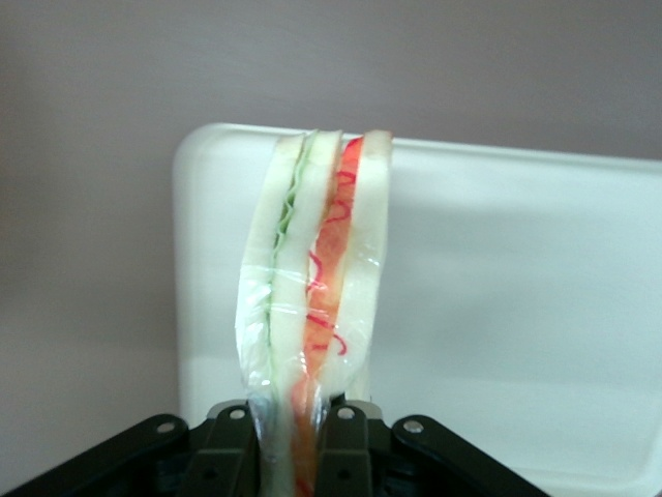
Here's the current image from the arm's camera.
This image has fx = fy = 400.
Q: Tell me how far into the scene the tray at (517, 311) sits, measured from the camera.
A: I'd say 28.6 cm.
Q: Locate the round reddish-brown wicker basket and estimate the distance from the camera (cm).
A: No round reddish-brown wicker basket in view, so I can't say.
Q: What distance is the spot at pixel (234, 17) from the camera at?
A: Approximately 24.6 cm.
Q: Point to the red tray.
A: This image doesn't seem to have a red tray in it.
